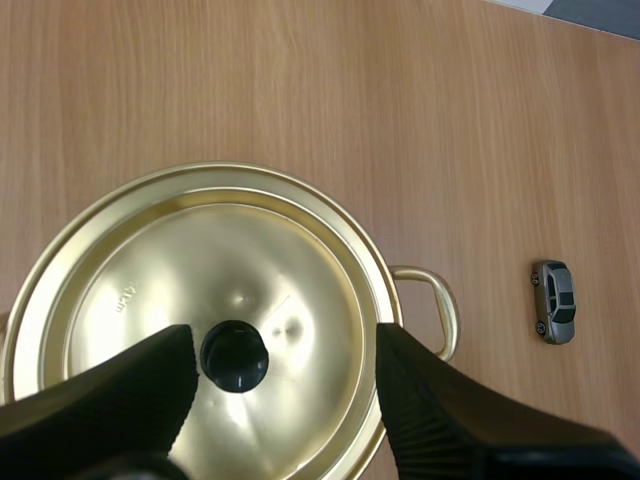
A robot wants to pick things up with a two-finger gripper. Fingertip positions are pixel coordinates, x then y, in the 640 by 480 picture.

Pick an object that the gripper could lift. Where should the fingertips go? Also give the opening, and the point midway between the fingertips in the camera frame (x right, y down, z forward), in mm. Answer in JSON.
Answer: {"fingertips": [[530, 249], [562, 354]], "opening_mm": 89, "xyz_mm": [180, 51, 316]}

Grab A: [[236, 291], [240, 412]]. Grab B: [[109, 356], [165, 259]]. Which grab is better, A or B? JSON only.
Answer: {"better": "A", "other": "misses"}

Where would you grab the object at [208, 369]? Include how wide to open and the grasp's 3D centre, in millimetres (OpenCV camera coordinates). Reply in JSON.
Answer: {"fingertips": [[177, 380], [282, 326]], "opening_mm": 48, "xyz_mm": [-41, 49, 167]}

